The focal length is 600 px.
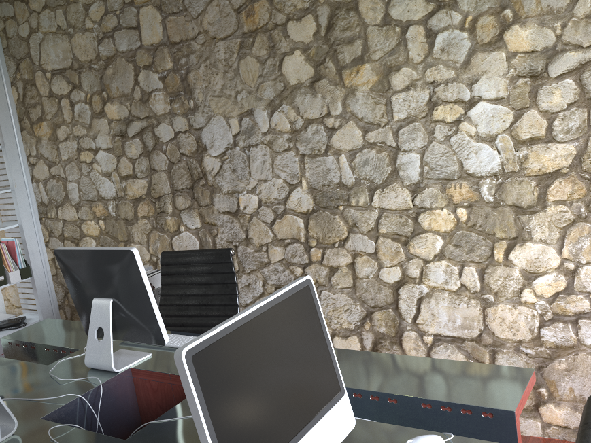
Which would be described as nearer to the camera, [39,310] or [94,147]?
[94,147]

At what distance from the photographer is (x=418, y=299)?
2961mm

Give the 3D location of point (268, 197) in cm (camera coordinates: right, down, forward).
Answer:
(-15, -13, 332)

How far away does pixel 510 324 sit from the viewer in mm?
2735

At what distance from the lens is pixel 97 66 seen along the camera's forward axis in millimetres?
3811

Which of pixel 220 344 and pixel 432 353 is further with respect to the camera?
pixel 432 353

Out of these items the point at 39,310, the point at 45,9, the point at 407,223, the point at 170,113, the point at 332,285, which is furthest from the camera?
the point at 39,310

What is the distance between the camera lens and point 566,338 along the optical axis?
262 cm

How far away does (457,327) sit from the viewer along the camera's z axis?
289cm

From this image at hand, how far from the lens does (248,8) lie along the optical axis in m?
3.09

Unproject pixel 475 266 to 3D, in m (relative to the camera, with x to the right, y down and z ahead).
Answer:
(0.83, 0.21, 2.76)

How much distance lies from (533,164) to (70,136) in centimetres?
301

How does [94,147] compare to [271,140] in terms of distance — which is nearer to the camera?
[271,140]

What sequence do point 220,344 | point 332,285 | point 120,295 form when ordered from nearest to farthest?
point 220,344
point 120,295
point 332,285

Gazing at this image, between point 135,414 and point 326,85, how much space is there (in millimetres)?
1710

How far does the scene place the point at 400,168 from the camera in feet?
9.33

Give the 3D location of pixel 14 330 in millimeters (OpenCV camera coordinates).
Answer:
(-2000, 775, 4400)

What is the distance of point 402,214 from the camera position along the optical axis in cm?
290

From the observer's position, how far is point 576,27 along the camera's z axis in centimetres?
229

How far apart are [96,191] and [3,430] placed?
2.27 metres

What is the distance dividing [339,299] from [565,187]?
1285 millimetres

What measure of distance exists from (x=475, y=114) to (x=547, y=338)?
1.04 meters

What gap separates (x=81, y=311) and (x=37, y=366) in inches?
11.7
